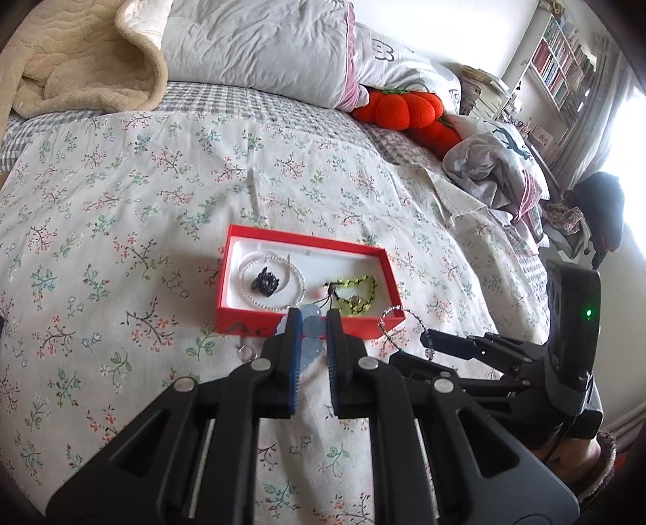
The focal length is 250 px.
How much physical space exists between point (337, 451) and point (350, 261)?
8.00 inches

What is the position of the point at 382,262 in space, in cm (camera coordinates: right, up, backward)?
(8.3, -0.9, -28.4)

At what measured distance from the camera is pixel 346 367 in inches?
3.04

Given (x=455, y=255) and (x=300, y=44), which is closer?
(x=455, y=255)

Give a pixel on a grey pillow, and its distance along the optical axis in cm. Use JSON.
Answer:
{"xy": [263, 45], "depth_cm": 48.1}

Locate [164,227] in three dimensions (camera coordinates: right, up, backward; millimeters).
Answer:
(-181, 33, -267)

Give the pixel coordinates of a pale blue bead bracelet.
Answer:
(311, 327)

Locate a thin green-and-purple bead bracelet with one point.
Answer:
(398, 313)

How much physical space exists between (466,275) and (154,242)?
0.511 metres

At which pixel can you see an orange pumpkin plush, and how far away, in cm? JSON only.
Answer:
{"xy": [400, 109], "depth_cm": 68.9}

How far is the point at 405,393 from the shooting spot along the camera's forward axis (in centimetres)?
6.1

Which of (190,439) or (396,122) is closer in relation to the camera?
(190,439)

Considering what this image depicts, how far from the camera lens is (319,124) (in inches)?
21.36

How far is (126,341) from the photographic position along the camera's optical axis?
0.172 m

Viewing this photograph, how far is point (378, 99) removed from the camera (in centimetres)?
71.5

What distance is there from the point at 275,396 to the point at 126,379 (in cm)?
19.2

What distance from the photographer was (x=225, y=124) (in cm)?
39.4

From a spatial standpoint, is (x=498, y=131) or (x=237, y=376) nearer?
(x=237, y=376)

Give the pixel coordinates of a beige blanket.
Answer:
[73,57]

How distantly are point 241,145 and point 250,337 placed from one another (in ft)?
1.087

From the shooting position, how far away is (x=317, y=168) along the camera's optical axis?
0.456m

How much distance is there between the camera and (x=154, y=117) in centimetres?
33.2

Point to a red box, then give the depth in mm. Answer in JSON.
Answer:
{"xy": [307, 242], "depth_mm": 265}
